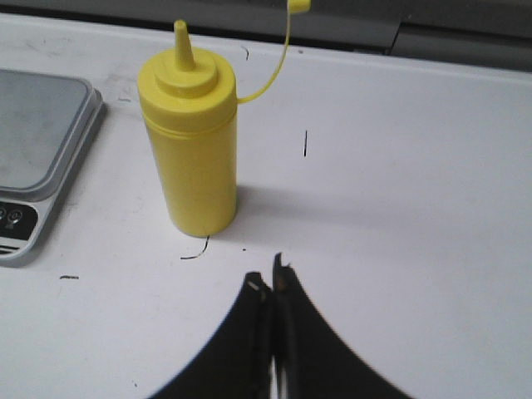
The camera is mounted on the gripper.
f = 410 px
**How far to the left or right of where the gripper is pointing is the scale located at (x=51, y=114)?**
left by 20.7 cm

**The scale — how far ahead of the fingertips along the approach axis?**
29.3 cm

